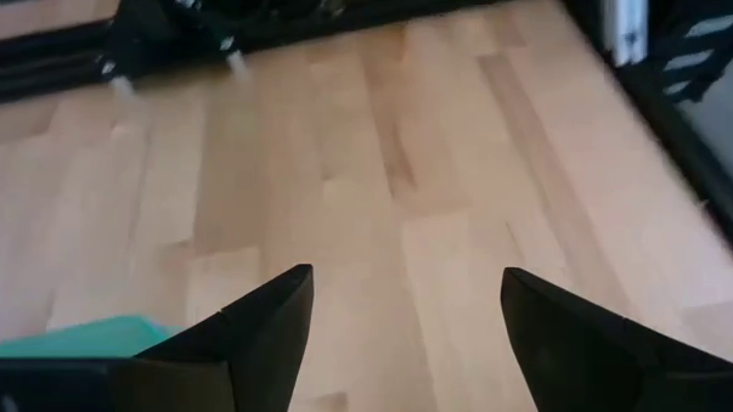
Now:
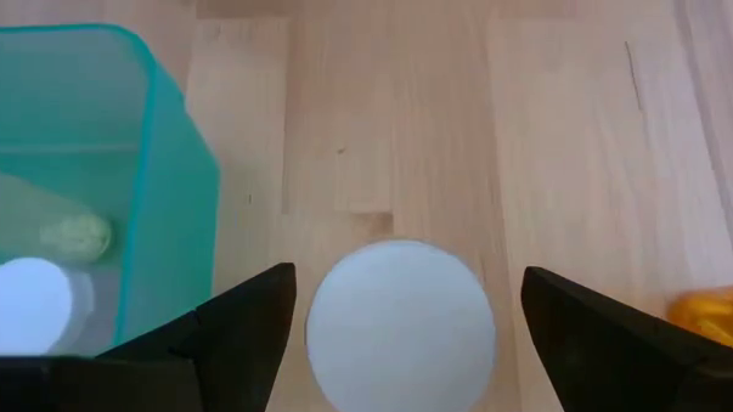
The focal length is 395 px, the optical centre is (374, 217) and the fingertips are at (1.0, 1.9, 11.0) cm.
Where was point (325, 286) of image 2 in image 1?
out of view
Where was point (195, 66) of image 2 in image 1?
[192, 293]
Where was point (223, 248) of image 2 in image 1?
out of view
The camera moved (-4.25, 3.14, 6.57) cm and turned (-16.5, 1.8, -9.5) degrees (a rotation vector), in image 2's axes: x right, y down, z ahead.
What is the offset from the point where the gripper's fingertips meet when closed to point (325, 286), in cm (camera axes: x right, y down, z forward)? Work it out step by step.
Match in image 1: out of view, so can't triangulate
Depth ≈ 9.8 cm
Right of the camera = (x - centre x) · depth / focal length = (325 - 374) · 9.8 / 395 = -1.2 cm
Down from the camera = (y - centre y) · depth / focal length = (286 - 217) · 9.8 / 395 = 1.7 cm
From the fingertips = (right, down, depth) - fingertips = (-1.2, 1.7, 9.8) - (1.0, 1.9, 11.0) = (-2.2, -0.2, -1.2) cm
Would the fingertips close on that exact spot? maybe
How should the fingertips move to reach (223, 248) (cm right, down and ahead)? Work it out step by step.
Match in image 1: out of view, so can't triangulate
Depth ≈ 17.3 cm
Right of the camera = (x - centre x) · depth / focal length = (223 - 374) · 17.3 / 395 = -6.6 cm
Down from the camera = (y - centre y) · depth / focal length = (248 - 217) · 17.3 / 395 = 1.4 cm
From the fingertips = (right, down, depth) - fingertips = (-6.6, 1.4, 17.3) - (1.0, 1.9, 11.0) = (-7.6, -0.5, 6.3) cm
Would the fingertips close on that exact spot? no
